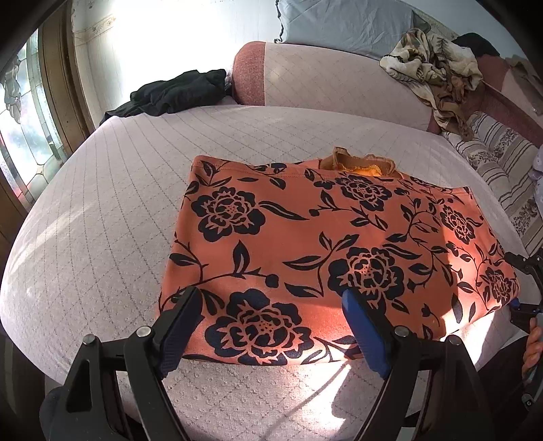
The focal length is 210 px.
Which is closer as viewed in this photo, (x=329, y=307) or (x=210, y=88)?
(x=329, y=307)

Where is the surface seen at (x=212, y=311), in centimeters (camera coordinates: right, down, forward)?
(-4.6, 6.3, 15.4)

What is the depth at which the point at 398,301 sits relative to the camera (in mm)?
160

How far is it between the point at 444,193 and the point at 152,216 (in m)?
0.487

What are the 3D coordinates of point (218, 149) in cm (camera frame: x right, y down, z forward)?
(-9.7, -15.5, 35.7)

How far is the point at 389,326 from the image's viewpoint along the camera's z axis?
0.074m

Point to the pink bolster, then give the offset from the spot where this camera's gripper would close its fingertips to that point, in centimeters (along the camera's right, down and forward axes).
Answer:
(322, 88), offset (16.0, -47.7, 38.7)

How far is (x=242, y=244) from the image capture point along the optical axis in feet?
0.638

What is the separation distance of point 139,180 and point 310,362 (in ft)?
1.176

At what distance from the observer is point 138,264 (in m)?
0.206

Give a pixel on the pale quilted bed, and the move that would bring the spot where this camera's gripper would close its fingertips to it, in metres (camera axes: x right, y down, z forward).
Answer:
(102, 210), offset (-0.276, -0.070, 0.128)

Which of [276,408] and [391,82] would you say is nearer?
[276,408]

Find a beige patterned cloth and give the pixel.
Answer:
[434,68]

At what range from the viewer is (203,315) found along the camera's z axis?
150 mm

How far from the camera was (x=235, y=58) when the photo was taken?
52.0cm

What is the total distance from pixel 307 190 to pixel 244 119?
323mm

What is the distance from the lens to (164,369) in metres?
0.060

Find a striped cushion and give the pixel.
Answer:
(492,159)

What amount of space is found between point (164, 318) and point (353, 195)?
247 mm

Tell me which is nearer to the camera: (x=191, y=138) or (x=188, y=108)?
(x=191, y=138)

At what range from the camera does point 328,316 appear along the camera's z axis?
0.508 feet
